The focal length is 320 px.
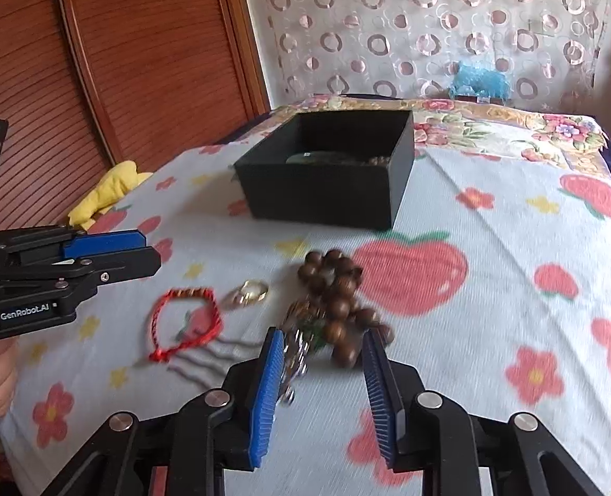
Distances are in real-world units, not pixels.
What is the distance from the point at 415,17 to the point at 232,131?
1344 millimetres

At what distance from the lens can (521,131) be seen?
0.952 m

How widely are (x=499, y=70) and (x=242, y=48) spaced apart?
1.493 metres

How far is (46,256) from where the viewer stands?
0.166 m

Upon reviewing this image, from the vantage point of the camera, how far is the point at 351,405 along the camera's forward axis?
0.145 m

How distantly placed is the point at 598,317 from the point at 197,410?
0.219m

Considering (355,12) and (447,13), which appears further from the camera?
(355,12)

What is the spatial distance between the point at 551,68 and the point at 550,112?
0.285 meters

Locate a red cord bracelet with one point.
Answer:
(186, 322)

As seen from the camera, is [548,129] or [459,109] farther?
[459,109]

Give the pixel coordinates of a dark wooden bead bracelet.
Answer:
[340, 298]

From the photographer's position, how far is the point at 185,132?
1068 millimetres

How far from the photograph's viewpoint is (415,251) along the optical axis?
21.5cm

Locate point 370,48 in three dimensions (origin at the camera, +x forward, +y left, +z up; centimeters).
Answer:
(176.2, -39.8, 128.7)

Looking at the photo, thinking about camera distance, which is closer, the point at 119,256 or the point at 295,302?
the point at 119,256

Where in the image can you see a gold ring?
[252,294]

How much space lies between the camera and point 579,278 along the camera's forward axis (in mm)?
160

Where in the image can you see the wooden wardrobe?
(63, 62)

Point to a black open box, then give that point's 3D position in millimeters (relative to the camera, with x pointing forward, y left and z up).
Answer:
(324, 173), at (224, -13, 53)

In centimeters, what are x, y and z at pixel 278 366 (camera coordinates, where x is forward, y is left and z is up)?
(10.2, 0.9, -3.9)

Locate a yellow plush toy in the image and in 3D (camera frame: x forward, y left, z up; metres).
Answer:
(107,193), at (0.596, 0.430, 0.120)

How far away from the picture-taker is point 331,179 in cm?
22.5

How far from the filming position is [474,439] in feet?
0.190
